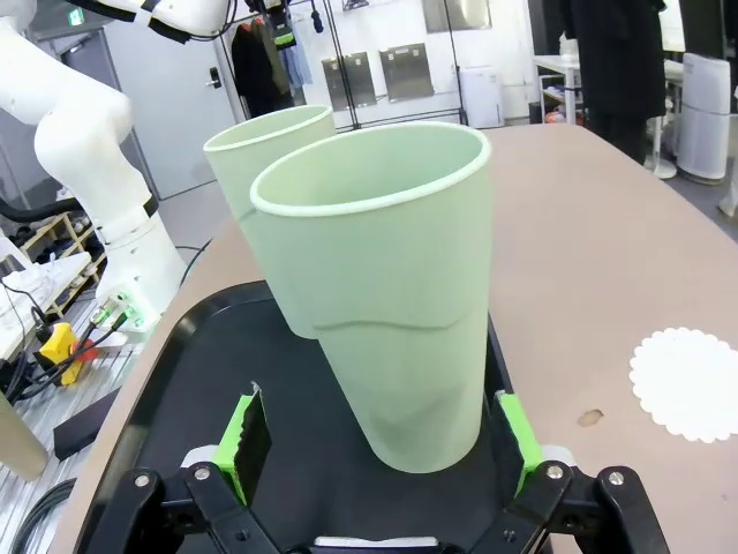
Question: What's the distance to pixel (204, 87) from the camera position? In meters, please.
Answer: approx. 3.40 metres

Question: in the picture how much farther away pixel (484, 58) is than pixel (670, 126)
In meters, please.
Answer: approx. 0.95 metres

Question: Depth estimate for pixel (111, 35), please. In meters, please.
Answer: approx. 2.93 metres

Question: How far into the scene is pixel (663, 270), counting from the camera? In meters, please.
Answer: approx. 0.30 metres

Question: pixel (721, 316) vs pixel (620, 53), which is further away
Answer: pixel (620, 53)

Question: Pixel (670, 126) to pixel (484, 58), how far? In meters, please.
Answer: approx. 1.79 metres

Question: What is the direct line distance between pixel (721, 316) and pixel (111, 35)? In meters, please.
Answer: approx. 4.60 metres

